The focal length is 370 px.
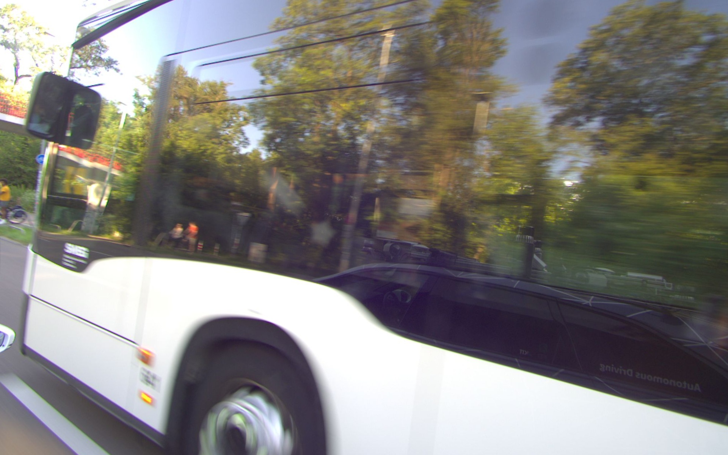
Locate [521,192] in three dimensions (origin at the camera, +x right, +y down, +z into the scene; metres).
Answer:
(0.48, -0.13, 1.16)

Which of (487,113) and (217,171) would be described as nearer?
(487,113)

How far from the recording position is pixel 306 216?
2.22 metres

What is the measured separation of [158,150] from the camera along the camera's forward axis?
9.98ft

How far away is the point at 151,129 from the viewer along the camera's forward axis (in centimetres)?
227

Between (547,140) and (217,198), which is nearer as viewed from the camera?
(547,140)

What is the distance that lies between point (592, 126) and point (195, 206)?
5.65 feet

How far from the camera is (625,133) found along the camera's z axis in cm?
102

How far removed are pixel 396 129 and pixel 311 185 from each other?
3.28ft

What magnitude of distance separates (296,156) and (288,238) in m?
0.47

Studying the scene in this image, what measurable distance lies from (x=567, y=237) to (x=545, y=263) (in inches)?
3.8

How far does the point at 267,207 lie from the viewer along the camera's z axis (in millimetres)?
1987

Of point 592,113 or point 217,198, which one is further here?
point 217,198

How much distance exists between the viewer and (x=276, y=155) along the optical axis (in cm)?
206

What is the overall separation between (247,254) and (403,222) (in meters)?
0.87

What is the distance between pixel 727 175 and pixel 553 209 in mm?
2736

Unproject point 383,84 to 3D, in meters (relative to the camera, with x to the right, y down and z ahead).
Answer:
(0.07, -0.55, 1.41)

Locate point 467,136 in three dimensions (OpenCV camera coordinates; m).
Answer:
(0.36, -0.34, 1.31)

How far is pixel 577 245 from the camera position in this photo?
3.56ft

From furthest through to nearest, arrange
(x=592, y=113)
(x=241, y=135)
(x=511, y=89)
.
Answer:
(x=241, y=135) → (x=511, y=89) → (x=592, y=113)

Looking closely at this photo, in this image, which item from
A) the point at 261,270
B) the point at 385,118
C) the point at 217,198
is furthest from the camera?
the point at 261,270

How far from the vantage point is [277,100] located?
1755 millimetres

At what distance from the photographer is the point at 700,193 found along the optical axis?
2865 millimetres
